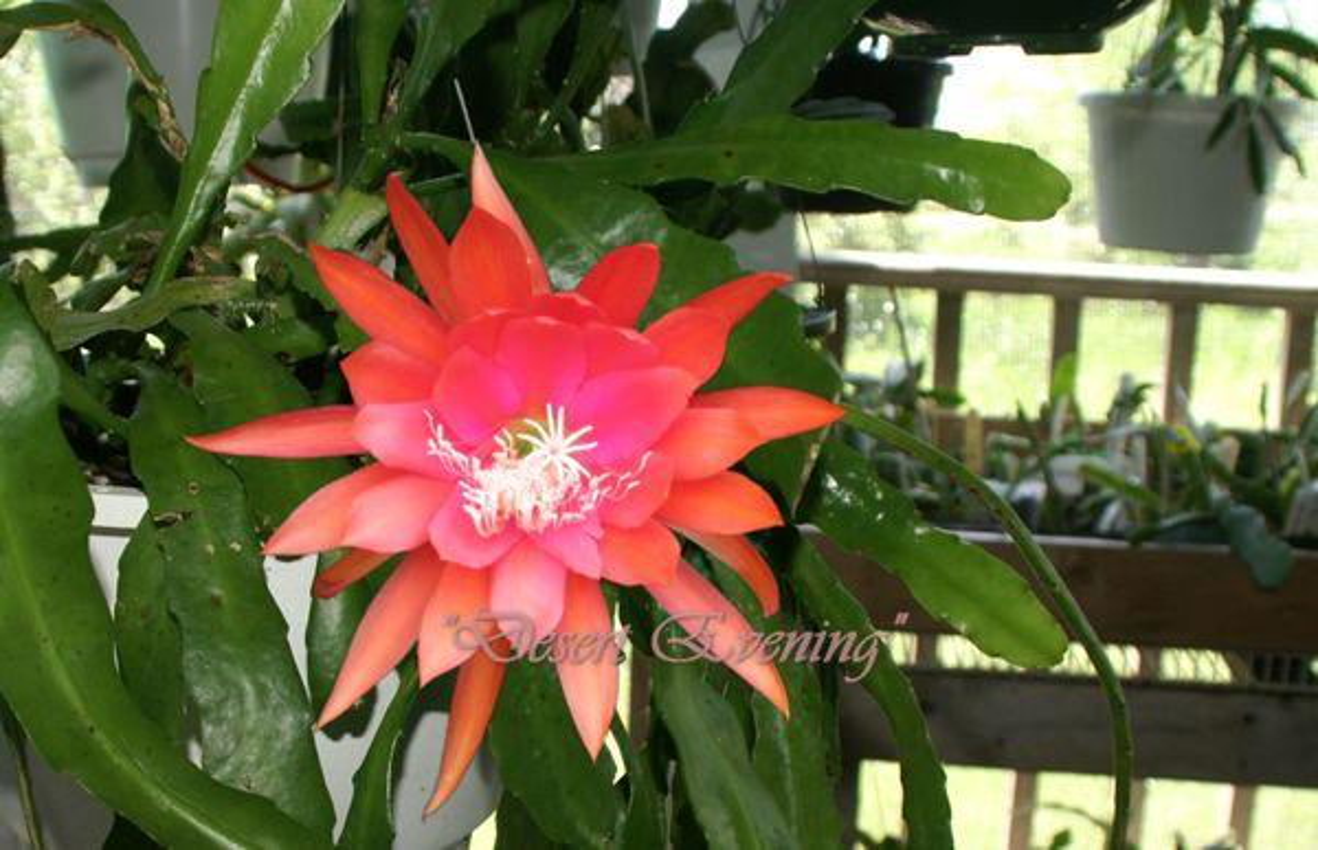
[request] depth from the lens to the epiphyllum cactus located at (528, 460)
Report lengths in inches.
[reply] Depth: 22.3 inches.
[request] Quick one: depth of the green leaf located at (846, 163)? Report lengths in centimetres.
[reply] The camera is 69.2 centimetres from the green leaf located at (846, 163).
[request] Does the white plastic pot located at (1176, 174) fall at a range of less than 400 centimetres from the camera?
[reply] yes
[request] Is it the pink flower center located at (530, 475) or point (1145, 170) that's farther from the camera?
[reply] I'd go with point (1145, 170).
